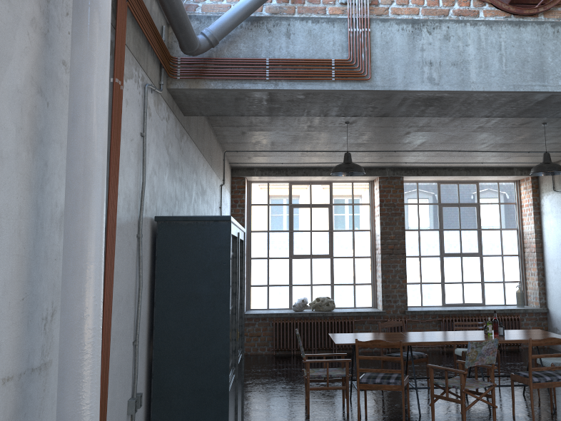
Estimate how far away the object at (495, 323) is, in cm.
872.8
